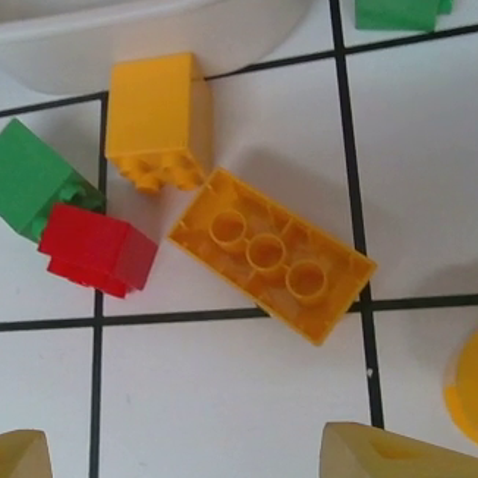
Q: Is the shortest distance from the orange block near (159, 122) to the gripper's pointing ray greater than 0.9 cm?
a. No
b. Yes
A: b. Yes
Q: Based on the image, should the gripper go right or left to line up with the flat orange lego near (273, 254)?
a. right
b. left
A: a. right
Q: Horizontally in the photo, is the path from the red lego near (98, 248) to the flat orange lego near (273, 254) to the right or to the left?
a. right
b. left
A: a. right
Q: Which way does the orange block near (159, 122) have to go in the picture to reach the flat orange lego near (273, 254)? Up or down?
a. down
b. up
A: a. down
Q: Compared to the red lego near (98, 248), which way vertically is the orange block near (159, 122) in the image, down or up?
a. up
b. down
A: a. up
